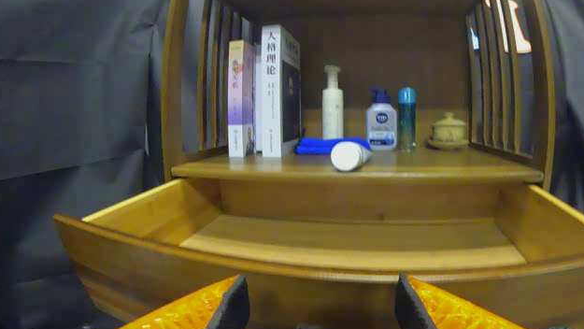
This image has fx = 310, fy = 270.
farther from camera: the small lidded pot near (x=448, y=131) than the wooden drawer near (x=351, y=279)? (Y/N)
Y

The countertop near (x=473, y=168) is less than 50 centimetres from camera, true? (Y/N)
Y

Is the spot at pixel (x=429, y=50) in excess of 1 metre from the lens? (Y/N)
N

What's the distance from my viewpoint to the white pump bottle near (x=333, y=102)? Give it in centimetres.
62.3

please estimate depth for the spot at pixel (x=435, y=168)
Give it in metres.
0.387

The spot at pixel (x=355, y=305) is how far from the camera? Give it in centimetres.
14.5

